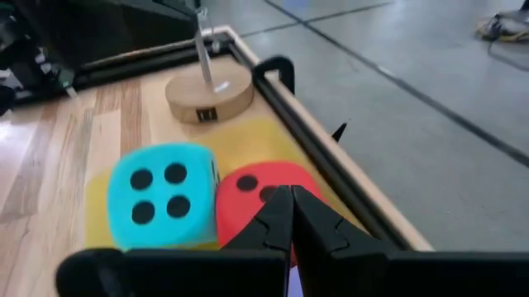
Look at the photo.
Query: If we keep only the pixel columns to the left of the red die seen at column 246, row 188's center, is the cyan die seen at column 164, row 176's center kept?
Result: Yes.
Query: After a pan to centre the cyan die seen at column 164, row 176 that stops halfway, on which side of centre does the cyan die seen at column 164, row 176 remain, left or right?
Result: Left.
